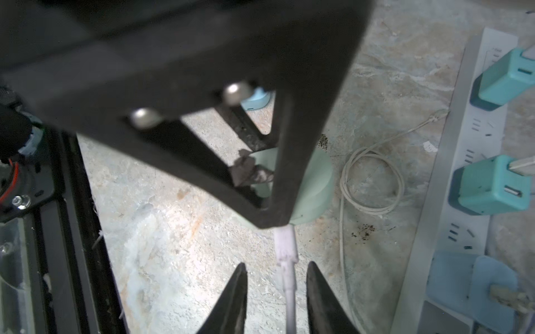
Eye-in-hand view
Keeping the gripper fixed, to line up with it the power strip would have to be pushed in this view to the left.
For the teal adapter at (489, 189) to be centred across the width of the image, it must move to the left.
